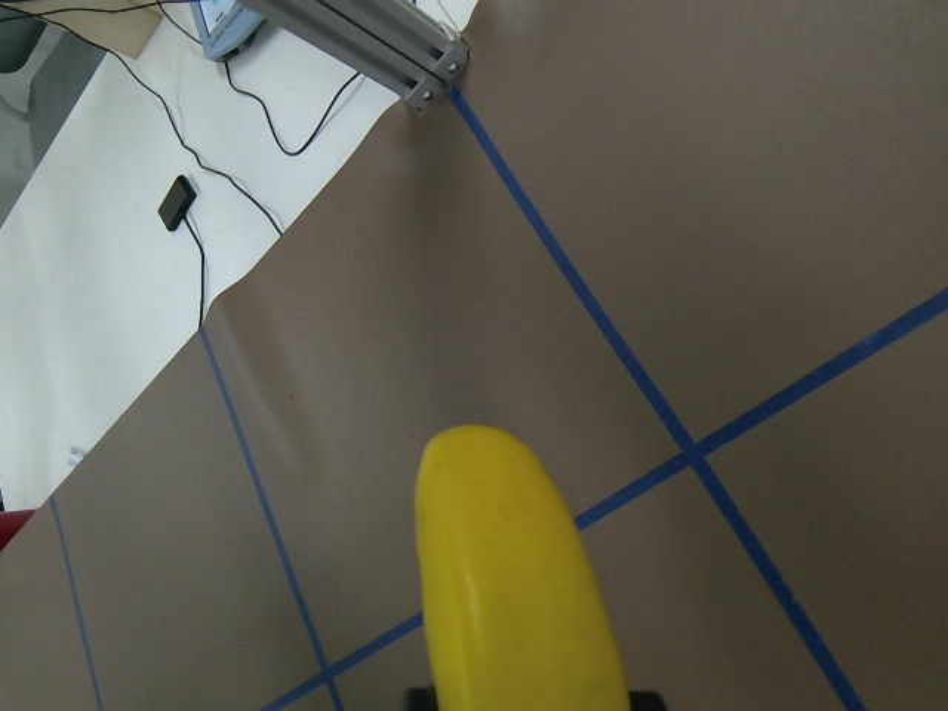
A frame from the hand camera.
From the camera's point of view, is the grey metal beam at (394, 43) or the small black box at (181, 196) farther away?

It would be the small black box.

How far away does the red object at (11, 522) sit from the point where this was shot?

The camera is 110.1cm from the red object at (11, 522).

